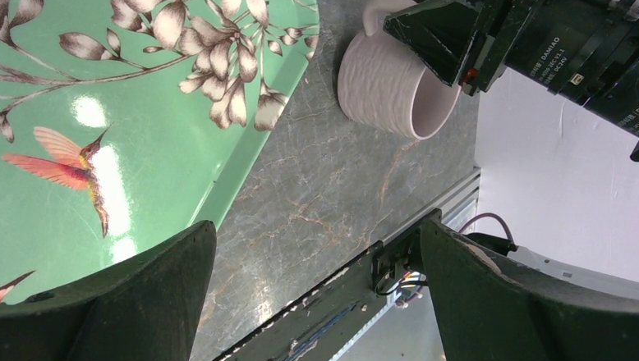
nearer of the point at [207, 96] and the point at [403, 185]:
The point at [207, 96]
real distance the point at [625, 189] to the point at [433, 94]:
46.8 centimetres
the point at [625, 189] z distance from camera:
59.1 centimetres
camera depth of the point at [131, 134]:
22.1 centimetres
